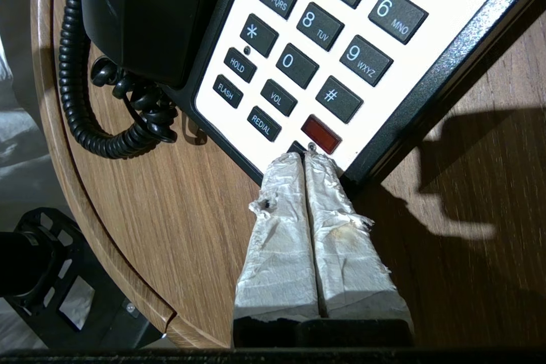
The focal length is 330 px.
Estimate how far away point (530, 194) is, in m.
0.12
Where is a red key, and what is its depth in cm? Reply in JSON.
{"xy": [321, 134], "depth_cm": 11.8}
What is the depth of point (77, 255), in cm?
46.7
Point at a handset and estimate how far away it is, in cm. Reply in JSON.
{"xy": [146, 35], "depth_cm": 12.1}
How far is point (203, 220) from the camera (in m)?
0.20
